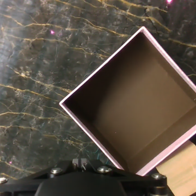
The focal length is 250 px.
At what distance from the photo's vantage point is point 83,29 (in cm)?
37.4

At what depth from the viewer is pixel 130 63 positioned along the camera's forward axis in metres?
0.378

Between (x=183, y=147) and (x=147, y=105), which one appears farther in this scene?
(x=147, y=105)

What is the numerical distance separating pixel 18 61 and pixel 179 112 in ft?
0.867

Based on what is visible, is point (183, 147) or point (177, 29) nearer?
point (183, 147)

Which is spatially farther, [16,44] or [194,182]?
[16,44]

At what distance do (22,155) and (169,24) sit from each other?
309 millimetres

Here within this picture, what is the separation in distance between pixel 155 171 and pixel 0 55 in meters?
0.304

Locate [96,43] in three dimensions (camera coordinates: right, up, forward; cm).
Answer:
(-0.2, 8.4, 37.7)

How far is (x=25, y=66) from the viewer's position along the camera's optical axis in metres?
0.382

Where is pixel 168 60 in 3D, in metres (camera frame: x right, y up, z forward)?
(0.089, 0.048, 0.319)

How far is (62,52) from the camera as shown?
379mm

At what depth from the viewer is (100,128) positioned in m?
0.391

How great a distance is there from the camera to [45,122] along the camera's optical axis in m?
0.394

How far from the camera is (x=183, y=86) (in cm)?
38.1

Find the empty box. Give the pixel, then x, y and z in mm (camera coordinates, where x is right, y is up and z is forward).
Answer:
(147, 103), at (77, -9, 386)

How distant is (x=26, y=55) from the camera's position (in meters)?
0.380

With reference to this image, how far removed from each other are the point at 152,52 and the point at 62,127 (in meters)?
0.181
